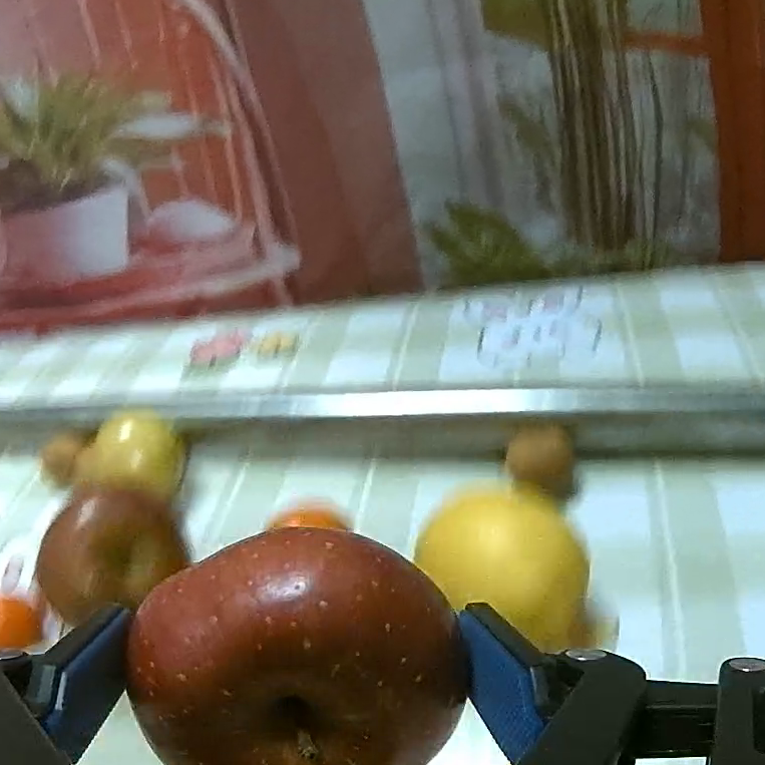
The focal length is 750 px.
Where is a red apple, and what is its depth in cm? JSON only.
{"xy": [293, 671], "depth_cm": 11.5}
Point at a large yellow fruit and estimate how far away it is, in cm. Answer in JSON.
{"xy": [505, 548], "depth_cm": 23.6}
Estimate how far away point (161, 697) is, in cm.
11.8
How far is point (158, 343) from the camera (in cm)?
53.4
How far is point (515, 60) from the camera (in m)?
0.549
